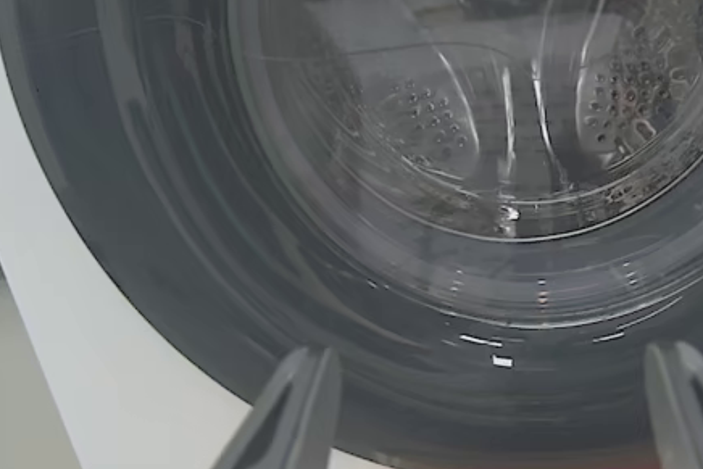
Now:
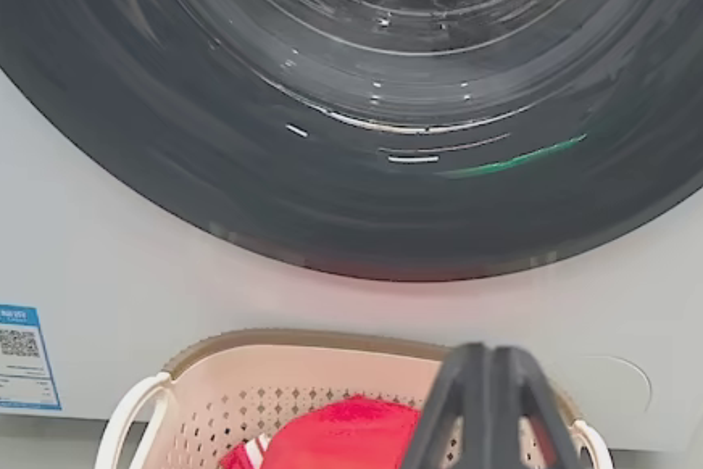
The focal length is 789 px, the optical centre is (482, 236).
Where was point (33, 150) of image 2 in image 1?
[197, 398]
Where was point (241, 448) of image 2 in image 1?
out of view
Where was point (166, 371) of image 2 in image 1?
out of view
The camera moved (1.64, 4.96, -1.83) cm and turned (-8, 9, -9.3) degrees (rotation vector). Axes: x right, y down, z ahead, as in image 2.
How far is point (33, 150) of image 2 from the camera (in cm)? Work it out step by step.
In image 1: (197, 398)
Lens distortion: too large to triangulate
Depth by eye ≈ 45.5 cm
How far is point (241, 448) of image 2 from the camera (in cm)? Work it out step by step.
In image 1: out of view, so can't triangulate
Depth by eye ≈ 55.3 cm
